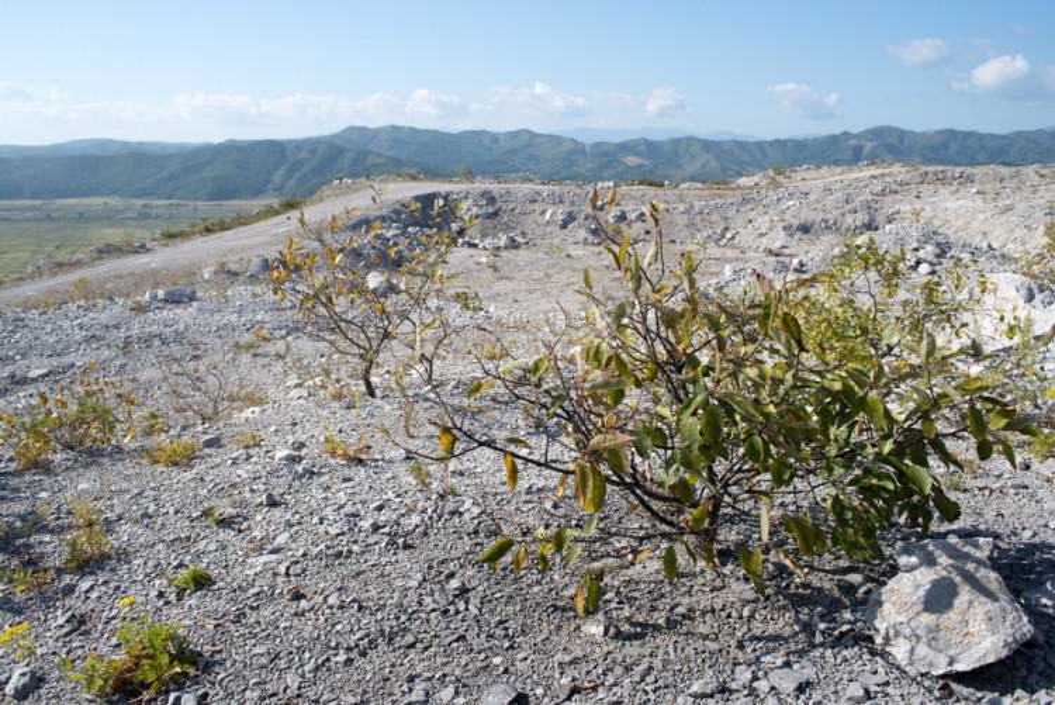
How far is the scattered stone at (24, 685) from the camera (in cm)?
285.7
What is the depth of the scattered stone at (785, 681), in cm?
258.0
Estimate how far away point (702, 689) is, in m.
2.582
